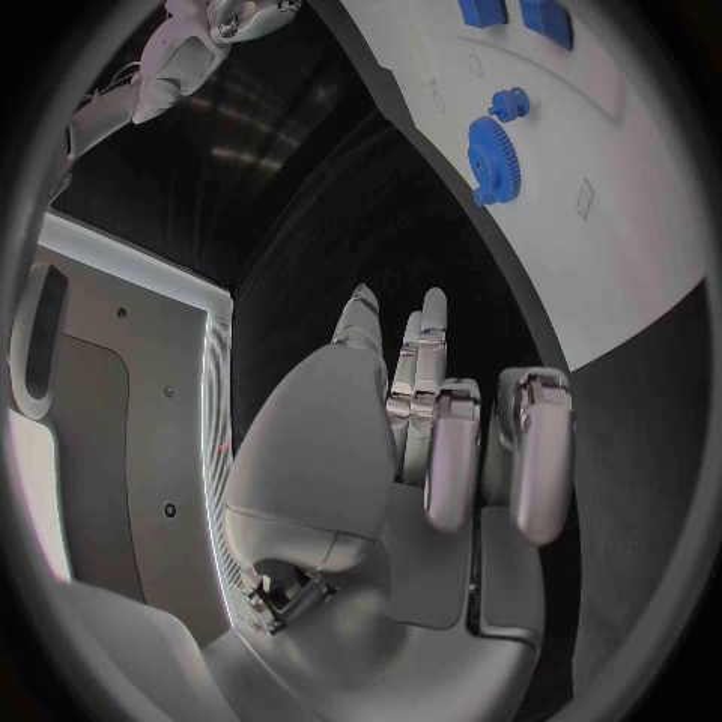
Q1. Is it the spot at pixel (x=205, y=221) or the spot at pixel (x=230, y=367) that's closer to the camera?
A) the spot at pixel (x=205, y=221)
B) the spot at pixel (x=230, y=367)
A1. A) the spot at pixel (x=205, y=221)

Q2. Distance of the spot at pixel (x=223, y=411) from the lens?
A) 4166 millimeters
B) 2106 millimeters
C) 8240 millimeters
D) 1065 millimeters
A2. D) 1065 millimeters

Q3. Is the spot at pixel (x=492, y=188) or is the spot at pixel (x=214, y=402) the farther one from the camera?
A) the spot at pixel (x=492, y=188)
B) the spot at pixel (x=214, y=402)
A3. B) the spot at pixel (x=214, y=402)

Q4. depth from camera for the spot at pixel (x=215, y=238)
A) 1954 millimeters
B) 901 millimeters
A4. B) 901 millimeters

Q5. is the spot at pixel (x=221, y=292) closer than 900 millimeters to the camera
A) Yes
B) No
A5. B) No

